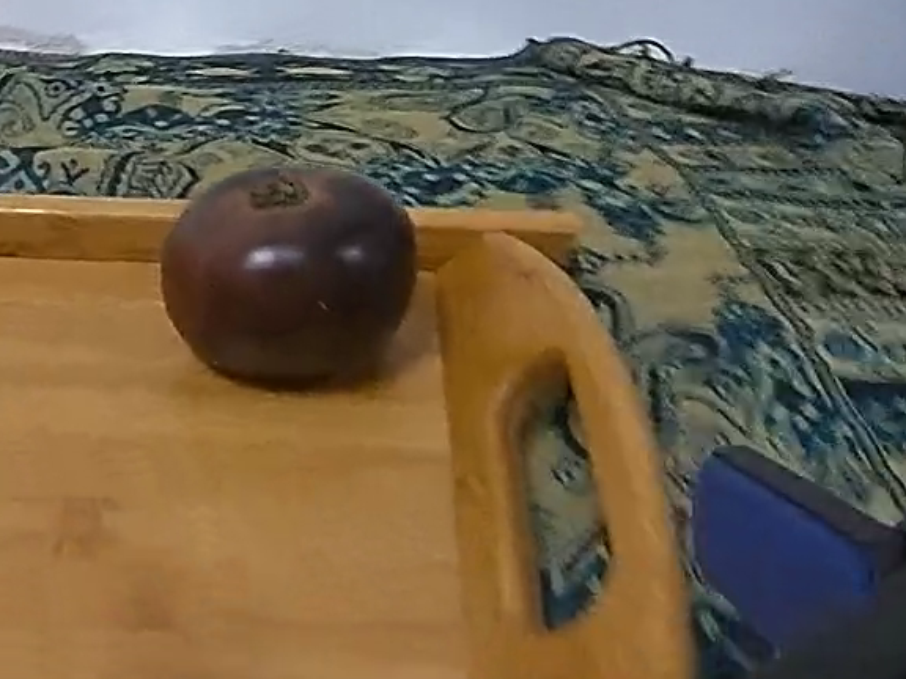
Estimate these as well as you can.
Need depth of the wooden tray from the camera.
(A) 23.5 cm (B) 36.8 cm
A

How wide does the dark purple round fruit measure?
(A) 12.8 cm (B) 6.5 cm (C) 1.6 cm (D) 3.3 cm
B

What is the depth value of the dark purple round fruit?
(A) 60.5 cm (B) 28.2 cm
B

